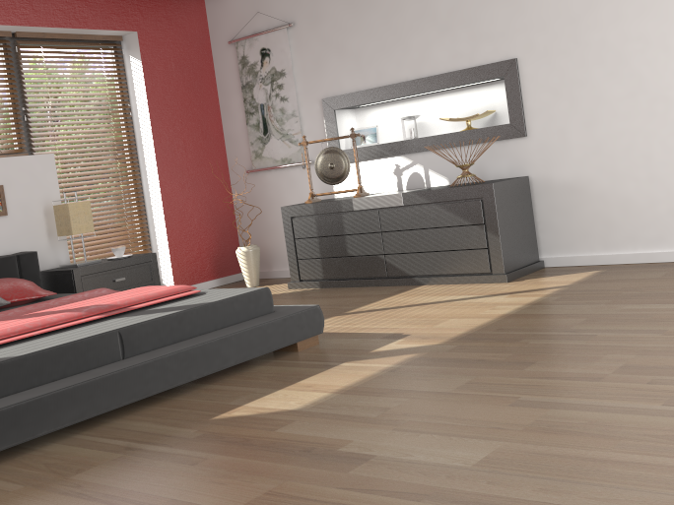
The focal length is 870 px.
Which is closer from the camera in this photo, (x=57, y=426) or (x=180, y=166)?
(x=57, y=426)

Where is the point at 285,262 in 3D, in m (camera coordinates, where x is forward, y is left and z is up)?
(7.16, 0.43, -0.08)

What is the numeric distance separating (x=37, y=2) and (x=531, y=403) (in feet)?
15.4

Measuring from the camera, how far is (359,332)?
4379mm

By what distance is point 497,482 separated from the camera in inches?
86.3

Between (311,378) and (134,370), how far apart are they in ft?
2.32

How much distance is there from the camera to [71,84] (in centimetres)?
636

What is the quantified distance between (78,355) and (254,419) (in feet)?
2.48

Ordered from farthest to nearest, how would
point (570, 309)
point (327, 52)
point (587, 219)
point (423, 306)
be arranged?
1. point (327, 52)
2. point (587, 219)
3. point (423, 306)
4. point (570, 309)

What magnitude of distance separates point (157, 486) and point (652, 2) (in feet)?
13.6

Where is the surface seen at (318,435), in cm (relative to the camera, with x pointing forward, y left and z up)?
(275, 6, -57)

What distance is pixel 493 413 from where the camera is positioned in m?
2.76

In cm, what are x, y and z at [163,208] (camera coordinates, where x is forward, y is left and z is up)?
(677, 136, 35)

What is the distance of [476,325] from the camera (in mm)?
4178

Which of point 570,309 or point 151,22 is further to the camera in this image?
point 151,22

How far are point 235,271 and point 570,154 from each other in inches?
119

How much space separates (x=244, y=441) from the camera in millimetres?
2782

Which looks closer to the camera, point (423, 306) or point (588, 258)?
point (423, 306)

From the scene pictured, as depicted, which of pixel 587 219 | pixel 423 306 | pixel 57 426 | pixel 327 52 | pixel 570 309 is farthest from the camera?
pixel 327 52

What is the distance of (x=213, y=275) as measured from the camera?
7.17 meters

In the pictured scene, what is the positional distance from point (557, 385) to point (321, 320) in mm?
1447

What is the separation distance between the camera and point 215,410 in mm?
3202

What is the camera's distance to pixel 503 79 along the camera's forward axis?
5989mm
